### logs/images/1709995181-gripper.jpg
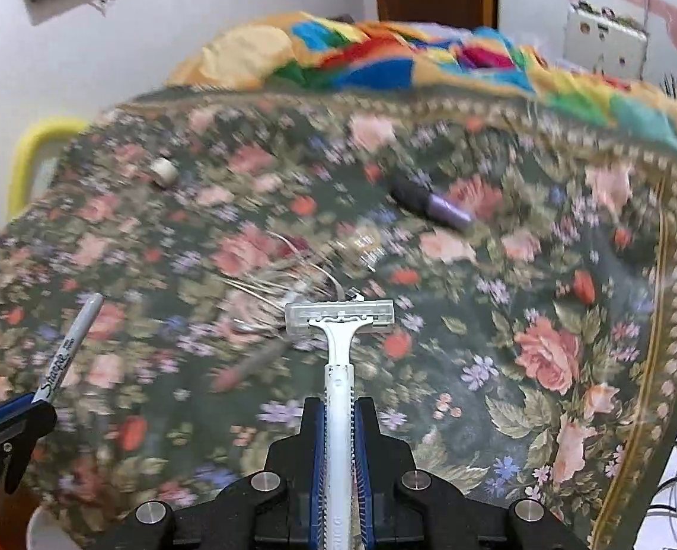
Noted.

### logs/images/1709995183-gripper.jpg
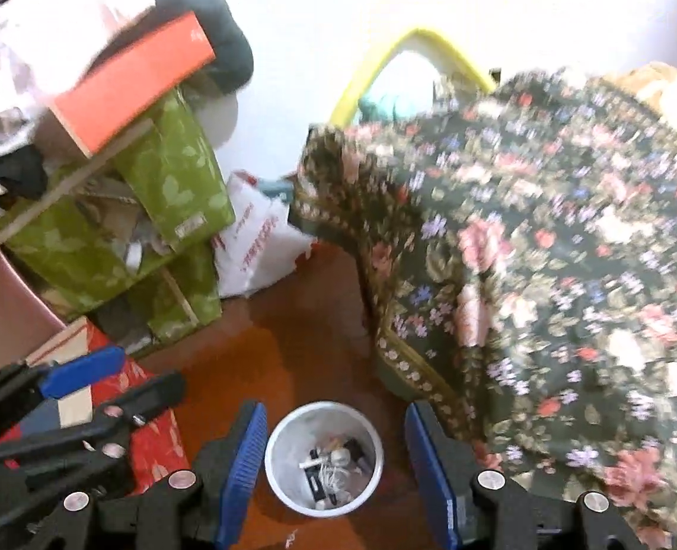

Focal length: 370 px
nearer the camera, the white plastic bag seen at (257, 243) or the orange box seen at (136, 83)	orange box
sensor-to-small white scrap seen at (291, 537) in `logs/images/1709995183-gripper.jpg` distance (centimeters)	56.8
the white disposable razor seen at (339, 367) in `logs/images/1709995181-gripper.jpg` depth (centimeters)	12.6
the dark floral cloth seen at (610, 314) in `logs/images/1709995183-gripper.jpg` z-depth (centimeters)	28.1
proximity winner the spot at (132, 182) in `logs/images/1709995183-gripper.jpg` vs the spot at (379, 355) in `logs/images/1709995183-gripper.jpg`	spot at (379, 355) in `logs/images/1709995183-gripper.jpg`
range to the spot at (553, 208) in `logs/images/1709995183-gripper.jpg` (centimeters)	34.8
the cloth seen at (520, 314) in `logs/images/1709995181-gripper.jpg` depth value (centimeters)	24.8
